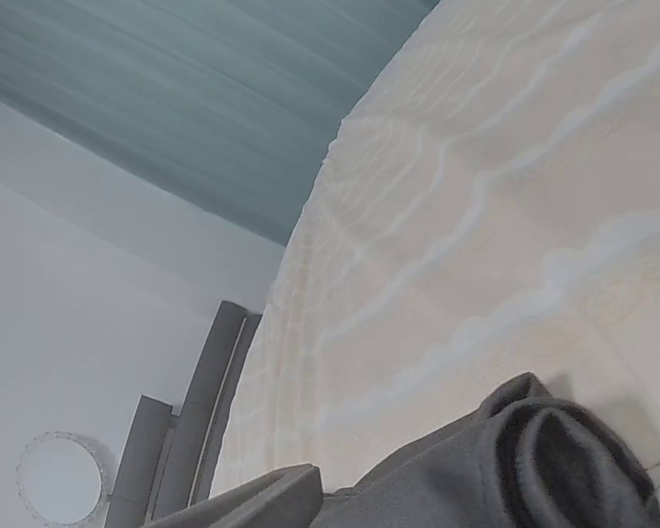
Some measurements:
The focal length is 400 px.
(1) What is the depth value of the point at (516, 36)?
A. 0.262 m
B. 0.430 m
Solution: A
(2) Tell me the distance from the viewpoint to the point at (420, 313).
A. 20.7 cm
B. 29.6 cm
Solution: A
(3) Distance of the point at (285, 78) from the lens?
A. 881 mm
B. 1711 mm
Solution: B
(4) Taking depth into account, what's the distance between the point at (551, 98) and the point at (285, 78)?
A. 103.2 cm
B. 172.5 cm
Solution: B
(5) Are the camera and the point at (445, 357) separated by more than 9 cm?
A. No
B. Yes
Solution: B
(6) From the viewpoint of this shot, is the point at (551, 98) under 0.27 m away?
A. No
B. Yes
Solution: B
